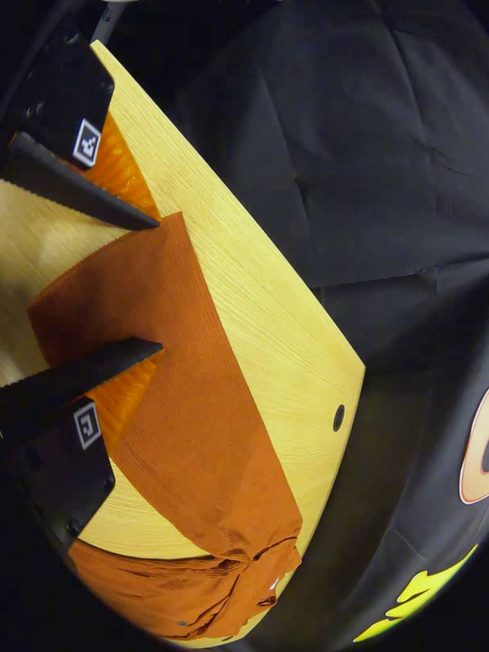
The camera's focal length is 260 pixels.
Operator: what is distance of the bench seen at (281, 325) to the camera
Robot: The depth is 26.5 cm.
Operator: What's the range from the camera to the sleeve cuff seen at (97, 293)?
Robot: The depth is 11.9 cm.
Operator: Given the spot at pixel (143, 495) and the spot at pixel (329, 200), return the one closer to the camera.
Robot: The spot at pixel (143, 495) is in front.
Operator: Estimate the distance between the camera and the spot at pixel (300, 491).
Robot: About 34.5 cm.
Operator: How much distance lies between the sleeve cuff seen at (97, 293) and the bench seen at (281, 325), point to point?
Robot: Approximately 20.0 cm.
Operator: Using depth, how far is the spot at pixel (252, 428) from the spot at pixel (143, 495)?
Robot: 13.3 cm or so.
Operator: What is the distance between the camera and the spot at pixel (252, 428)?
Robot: Somewhere near 23.7 cm.
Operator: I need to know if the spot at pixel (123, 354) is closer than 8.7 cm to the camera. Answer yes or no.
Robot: No
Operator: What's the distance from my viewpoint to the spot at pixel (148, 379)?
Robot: Estimated at 13.1 cm.
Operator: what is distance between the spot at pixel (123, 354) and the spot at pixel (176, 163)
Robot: Looks like 13.4 cm.
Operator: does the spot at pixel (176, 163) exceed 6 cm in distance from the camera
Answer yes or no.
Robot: Yes
